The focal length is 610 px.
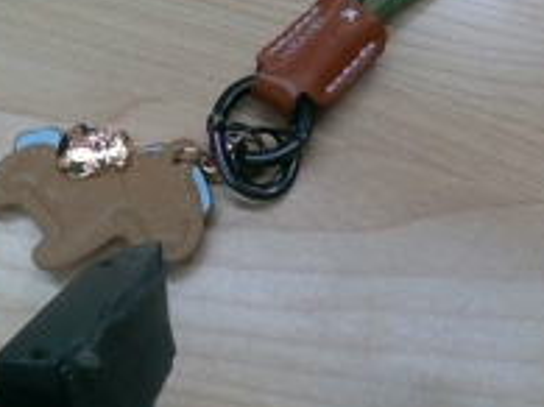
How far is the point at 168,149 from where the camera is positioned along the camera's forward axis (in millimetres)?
162

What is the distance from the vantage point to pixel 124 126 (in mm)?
171

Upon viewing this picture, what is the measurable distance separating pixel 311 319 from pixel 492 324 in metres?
0.045

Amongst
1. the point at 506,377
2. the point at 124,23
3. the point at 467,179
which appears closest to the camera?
the point at 506,377

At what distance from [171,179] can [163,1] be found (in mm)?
63

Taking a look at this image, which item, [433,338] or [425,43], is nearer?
[433,338]

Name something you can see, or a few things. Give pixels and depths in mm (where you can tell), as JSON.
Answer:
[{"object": "dark ring", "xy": [255, 154]}, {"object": "tan dog-shaped charm", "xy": [85, 202], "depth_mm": 156}, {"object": "brown leather sleeve", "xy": [319, 51], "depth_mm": 164}]

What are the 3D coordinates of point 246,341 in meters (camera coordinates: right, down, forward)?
(-0.006, 0.033, 0.145)

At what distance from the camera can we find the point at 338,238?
15.5 cm

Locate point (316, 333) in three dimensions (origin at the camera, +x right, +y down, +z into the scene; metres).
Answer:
(0.011, 0.032, 0.145)

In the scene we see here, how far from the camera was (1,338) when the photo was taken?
0.147 meters

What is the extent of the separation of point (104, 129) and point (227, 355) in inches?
2.66

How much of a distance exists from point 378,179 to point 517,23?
71 mm

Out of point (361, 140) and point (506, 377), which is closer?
point (506, 377)

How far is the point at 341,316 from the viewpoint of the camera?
0.147 meters

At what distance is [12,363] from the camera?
0.218ft

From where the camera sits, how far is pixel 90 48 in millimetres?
182

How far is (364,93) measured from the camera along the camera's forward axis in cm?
17.4
